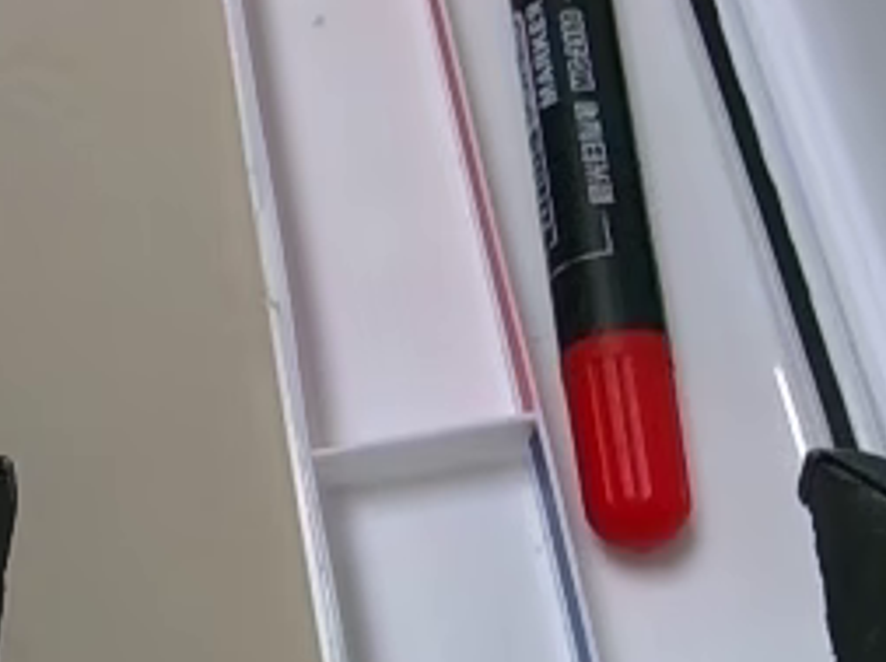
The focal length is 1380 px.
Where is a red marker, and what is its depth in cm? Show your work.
Position in the image: (611, 313)
Edges: (544, 227), (644, 212)
Apparent span = √((644 − 544)² + (227 − 212)²) = 101 px
Real span ≈ 1.7 cm
Distance from the camera = focal length × real span ÷ apparent span = 1380 × 1.7 ÷ 101 = 23.2 cm
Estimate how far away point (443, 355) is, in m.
0.23
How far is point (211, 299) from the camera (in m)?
0.24
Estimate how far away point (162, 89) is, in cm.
26.4
